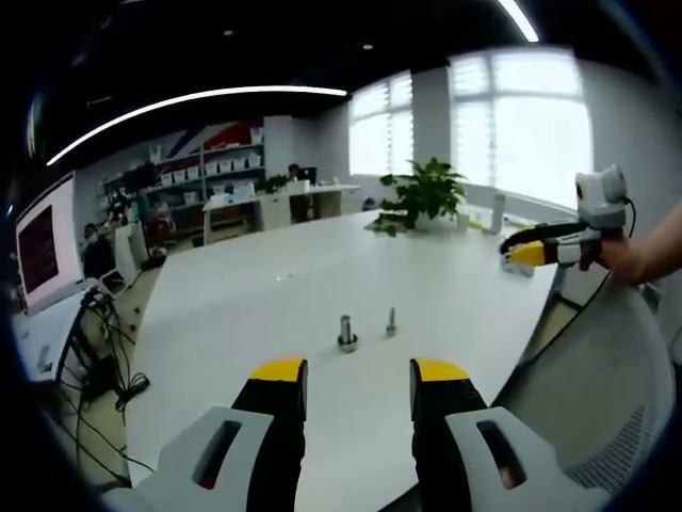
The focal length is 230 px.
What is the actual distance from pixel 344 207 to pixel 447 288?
2946mm

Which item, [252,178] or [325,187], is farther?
[252,178]

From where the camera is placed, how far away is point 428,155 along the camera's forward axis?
2.70 metres

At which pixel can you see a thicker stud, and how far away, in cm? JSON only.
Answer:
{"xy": [346, 333], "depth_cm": 36.8}

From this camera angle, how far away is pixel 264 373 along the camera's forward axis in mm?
86

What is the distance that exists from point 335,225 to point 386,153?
2965 mm

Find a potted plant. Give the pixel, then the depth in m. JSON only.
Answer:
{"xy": [422, 197], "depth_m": 0.890}

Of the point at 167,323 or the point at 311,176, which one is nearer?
the point at 167,323

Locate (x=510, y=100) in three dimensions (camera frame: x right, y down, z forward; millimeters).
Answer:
(1671, -1709, 1508)

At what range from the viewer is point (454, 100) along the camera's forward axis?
2.09 metres

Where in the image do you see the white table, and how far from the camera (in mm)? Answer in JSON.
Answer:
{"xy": [245, 309], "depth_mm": 490}

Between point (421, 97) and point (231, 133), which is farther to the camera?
point (231, 133)

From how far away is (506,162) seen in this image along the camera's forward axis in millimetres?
1855

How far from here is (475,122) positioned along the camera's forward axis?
1.99 metres

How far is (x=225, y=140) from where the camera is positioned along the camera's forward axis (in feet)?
13.73

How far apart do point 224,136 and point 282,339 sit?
571.0 centimetres

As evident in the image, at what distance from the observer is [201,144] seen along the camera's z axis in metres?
3.89

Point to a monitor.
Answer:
[43, 240]

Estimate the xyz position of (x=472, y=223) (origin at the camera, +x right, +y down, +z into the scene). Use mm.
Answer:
(696, -220, 1193)

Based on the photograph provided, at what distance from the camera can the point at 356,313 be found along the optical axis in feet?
1.59

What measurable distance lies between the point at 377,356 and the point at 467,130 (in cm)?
277.8

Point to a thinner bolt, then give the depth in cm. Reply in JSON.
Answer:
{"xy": [392, 321], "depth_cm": 40.5}
